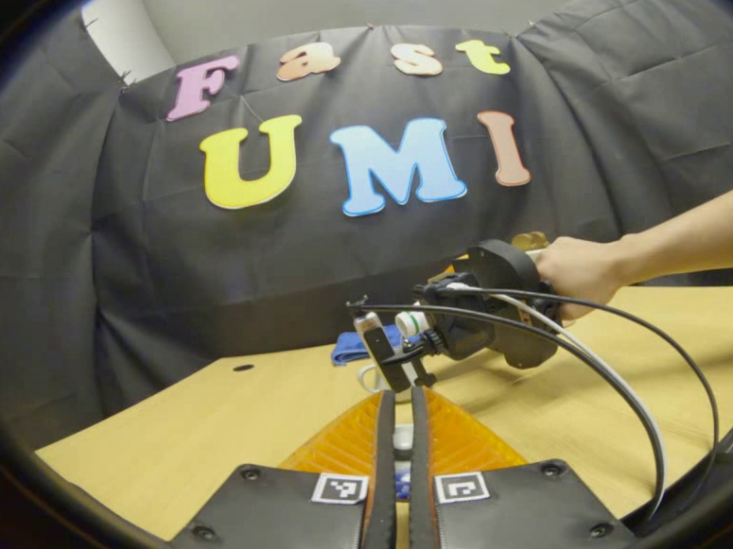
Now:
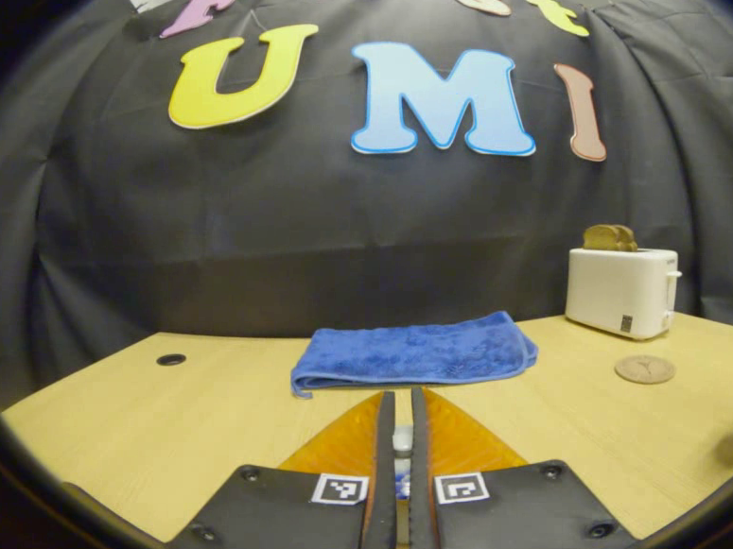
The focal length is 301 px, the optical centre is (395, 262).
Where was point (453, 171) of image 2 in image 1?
[413, 217]
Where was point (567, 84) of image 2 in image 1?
[490, 128]
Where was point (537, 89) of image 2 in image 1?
[465, 140]
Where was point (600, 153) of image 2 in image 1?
[523, 177]
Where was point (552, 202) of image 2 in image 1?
[488, 224]
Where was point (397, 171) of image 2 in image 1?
[376, 223]
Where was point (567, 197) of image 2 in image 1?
[500, 217]
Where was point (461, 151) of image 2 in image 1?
[415, 203]
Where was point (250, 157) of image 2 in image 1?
[277, 226]
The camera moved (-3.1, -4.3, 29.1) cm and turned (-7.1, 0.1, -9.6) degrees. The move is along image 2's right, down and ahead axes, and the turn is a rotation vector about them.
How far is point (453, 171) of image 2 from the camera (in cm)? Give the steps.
Match in image 1: (413, 217)
Lens distortion: too large to triangulate
Estimated depth ≈ 55.1 cm
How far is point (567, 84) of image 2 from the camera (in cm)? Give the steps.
Match in image 1: (490, 128)
Lens distortion: too large to triangulate
Estimated depth ≈ 57.2 cm
